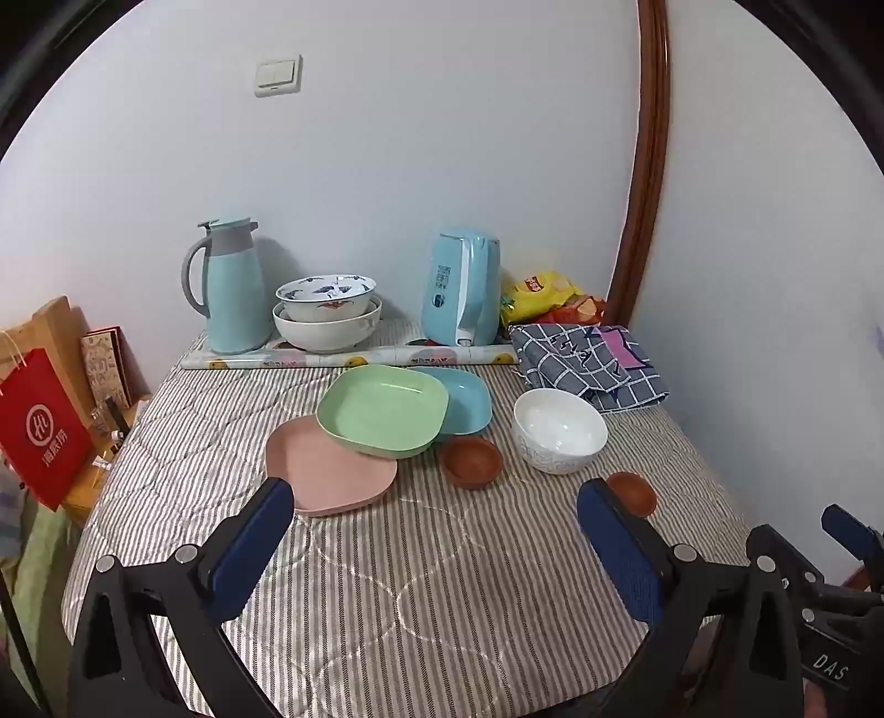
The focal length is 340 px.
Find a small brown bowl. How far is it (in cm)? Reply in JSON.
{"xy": [471, 462], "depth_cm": 39.2}
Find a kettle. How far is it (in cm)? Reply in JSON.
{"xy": [237, 315], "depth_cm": 51.7}
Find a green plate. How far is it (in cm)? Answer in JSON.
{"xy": [379, 410], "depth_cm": 41.5}
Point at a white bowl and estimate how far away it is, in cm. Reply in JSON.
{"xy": [559, 432], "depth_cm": 43.1}
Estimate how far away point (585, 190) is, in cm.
62.6
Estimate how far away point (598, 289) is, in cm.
77.4
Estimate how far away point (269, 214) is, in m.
0.549
